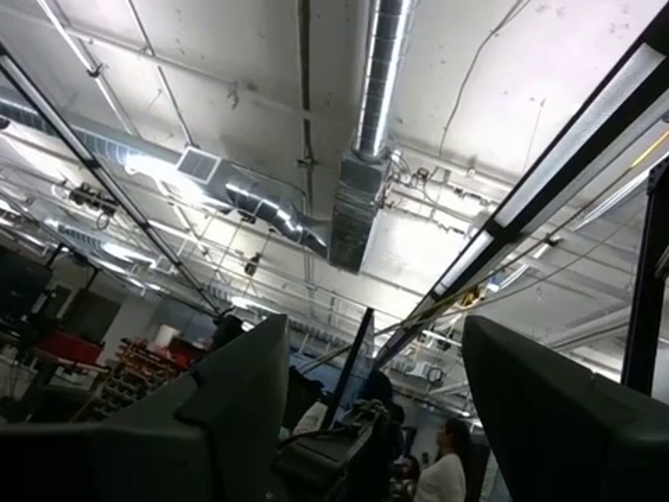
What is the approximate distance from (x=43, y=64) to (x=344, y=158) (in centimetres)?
281.4

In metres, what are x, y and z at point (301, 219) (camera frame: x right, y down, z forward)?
(-0.307, -0.294, 4.246)

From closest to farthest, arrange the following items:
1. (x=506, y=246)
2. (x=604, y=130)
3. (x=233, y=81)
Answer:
(x=604, y=130), (x=506, y=246), (x=233, y=81)

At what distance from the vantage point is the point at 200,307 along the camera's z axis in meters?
5.848

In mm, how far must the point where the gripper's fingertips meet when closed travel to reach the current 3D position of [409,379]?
5712

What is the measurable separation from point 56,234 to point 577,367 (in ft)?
21.735

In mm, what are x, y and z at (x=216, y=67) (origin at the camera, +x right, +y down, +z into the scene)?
(-813, -1265, 3114)

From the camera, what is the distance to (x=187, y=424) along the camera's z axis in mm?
58

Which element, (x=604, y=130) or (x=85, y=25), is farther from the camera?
(x=85, y=25)

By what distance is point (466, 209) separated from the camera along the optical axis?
10.854 ft

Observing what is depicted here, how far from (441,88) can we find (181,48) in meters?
1.784

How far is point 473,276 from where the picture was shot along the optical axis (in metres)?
2.715

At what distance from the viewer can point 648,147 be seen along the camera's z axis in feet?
7.152

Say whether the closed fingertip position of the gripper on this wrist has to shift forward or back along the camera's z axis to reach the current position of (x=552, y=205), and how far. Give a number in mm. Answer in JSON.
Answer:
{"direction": "forward", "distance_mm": 1837}

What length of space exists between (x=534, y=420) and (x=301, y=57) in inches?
115.67

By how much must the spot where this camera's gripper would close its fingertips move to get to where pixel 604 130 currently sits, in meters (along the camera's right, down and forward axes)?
(0.853, -0.406, 1.321)

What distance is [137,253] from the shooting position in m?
5.776

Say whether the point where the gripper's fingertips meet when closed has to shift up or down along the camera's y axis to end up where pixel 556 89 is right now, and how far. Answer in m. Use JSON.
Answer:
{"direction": "up", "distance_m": 0.839}

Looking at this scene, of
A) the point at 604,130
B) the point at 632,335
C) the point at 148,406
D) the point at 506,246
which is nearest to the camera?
the point at 148,406

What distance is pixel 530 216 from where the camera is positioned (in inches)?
80.36

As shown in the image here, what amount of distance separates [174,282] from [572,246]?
15.123ft

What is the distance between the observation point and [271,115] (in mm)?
3361

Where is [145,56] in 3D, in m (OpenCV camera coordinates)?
(-1.362, -1.402, 3.248)

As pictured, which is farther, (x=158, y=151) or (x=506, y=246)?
(x=158, y=151)

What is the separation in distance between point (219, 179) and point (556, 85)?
2712 mm

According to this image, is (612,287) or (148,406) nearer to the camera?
(148,406)

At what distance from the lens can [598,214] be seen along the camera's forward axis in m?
2.841
